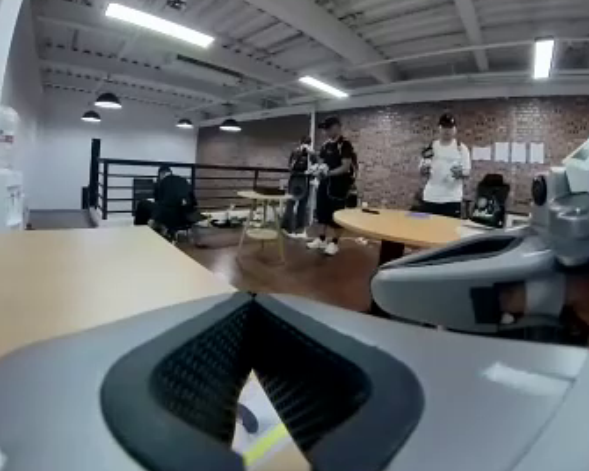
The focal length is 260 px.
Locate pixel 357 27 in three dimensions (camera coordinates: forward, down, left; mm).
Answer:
(2838, -2705, -972)

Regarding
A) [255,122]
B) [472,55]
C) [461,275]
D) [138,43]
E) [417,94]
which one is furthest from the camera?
[255,122]

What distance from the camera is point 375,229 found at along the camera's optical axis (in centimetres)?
137.5

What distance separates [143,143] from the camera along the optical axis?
4444 mm

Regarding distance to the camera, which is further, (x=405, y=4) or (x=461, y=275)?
(x=405, y=4)

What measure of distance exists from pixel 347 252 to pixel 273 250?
0.941 meters

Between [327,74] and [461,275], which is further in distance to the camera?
[327,74]

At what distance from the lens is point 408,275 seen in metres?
0.151

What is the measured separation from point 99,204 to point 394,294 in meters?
4.604

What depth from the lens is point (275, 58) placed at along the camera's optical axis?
3.880m

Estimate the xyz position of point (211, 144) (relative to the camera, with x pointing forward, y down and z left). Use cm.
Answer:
(499.1, -182.8, 168.2)

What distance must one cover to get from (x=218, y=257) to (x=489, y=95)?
186.35 inches

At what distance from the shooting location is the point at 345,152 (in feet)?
9.204

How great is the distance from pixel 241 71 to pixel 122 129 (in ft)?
8.951

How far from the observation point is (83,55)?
9.614 feet

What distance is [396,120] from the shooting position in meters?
4.544

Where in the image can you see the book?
(262, 424)

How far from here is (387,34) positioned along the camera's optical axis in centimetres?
296.2
